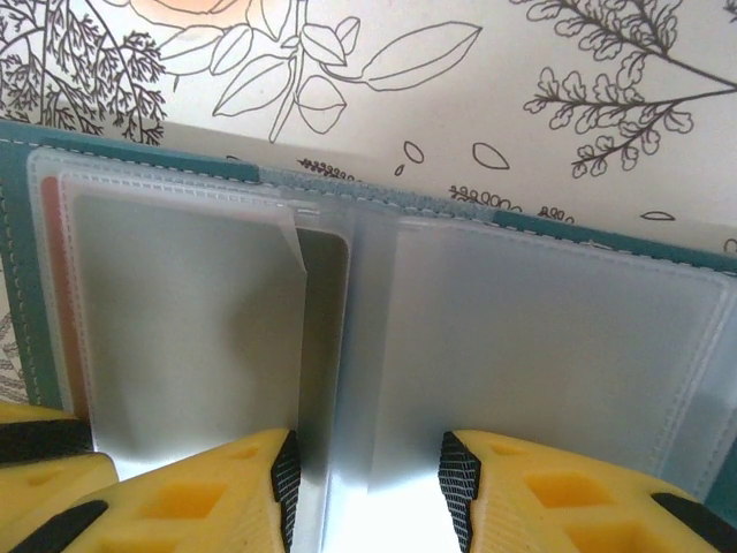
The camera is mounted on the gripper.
Next target the card holder near (441, 323): what gripper-frame move gets the fingertips there?
Right 0.011 metres, up 0.029 metres, forward 0.001 metres
